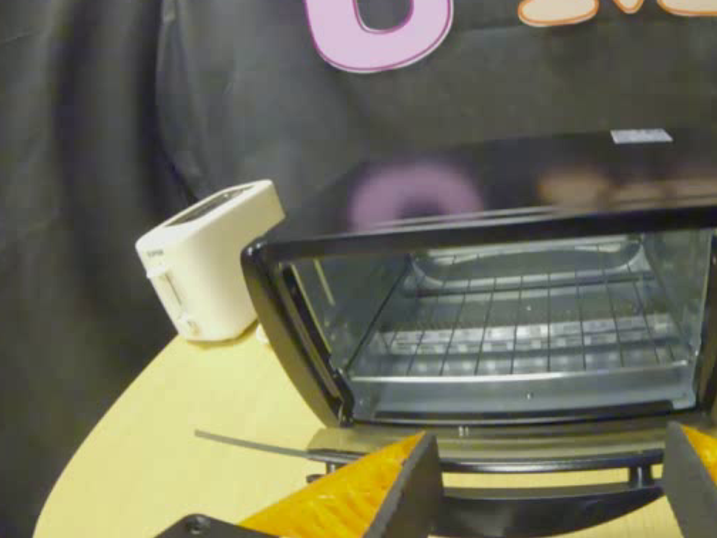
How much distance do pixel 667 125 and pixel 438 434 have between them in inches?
23.36

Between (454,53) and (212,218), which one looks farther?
(454,53)

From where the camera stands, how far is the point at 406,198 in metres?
0.28

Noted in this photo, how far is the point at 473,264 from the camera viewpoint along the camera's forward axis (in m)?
0.45

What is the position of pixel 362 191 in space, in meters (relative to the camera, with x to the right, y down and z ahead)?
(0.001, -0.060, 0.321)

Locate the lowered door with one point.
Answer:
(508, 449)

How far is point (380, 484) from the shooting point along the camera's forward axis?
0.11 metres

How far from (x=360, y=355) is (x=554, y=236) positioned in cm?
18.4

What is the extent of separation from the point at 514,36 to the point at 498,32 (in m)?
0.03

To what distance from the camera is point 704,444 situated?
96 mm

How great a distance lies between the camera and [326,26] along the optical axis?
2.234 feet

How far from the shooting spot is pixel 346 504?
0.341ft

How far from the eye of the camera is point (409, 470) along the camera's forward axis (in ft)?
0.40

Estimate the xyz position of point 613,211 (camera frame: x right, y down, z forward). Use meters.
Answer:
(0.114, -0.031, 0.186)

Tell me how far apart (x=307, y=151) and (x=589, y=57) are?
49.9cm

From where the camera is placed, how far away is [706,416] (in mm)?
221

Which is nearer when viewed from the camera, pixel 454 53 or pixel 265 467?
pixel 265 467
